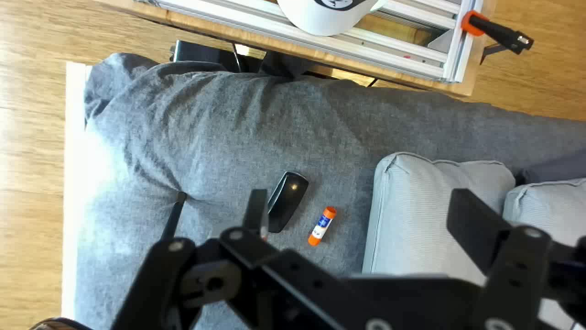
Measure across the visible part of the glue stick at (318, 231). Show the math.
True size ≈ 11.0 cm
Edge pixels: (311, 245), (333, 207)
Apparent size = √((333 − 311)² + (245 − 207)²) = 44 px
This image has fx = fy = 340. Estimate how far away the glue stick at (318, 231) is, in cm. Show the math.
Depth = focal length × true size / apparent size = 340 × 11.0 / 44 = 85.0 cm
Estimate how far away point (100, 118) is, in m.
0.750
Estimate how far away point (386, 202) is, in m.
0.707
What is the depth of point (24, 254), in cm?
117.0
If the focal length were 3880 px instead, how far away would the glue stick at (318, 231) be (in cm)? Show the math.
Depth = focal length × true size / apparent size = 3880 × 11.0 / 44 = 970.0 cm
